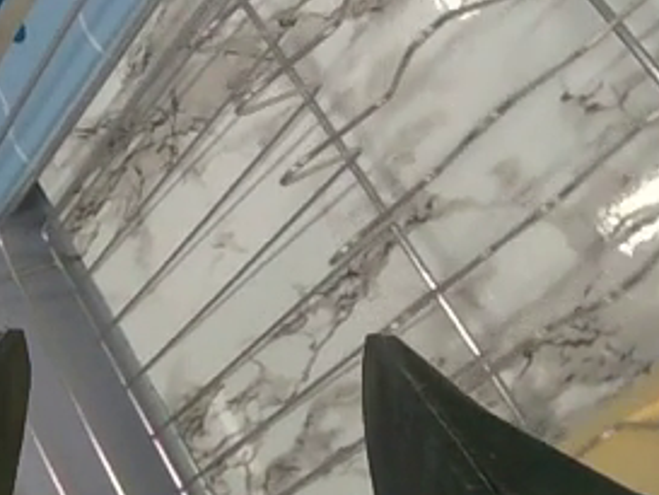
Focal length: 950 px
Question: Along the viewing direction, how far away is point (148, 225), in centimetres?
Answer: 46.1 centimetres

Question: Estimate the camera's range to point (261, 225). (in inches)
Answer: 16.5 inches

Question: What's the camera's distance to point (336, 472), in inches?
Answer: 16.1 inches

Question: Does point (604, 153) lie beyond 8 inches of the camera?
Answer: yes

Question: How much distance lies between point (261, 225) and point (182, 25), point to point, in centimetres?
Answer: 10.3 centimetres

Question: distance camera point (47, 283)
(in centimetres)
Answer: 49.7 centimetres

